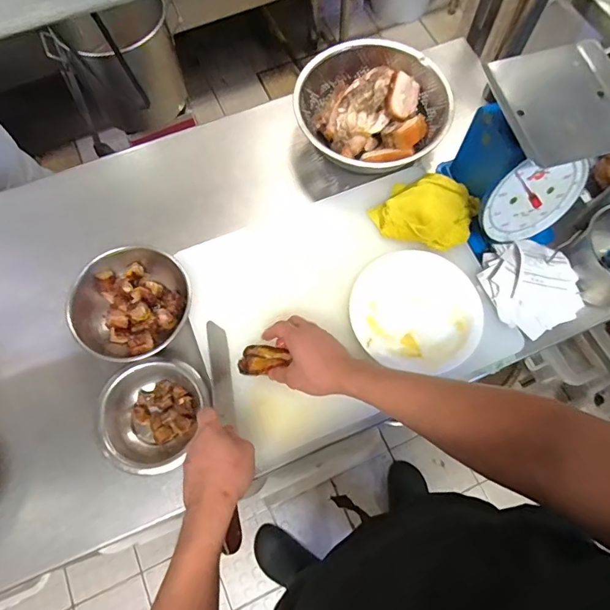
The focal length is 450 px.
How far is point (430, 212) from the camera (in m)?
0.684
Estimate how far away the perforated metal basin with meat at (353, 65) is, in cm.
76.1
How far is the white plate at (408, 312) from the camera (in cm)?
66.4
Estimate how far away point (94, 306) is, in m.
0.633
